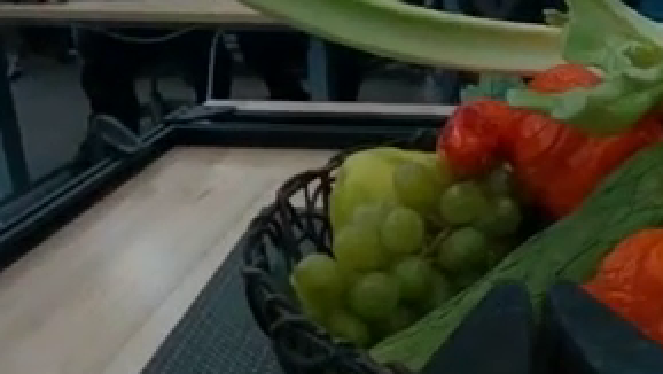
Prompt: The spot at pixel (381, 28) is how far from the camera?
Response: 11.1in or so.

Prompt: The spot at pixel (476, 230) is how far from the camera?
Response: 11.9in or so.

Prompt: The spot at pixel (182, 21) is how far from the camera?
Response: 93.7in or so.

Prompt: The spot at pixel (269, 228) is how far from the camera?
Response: 13.2in or so.

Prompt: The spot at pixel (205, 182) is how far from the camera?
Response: 28.3in or so.

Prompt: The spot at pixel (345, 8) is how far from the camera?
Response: 11.0in or so.

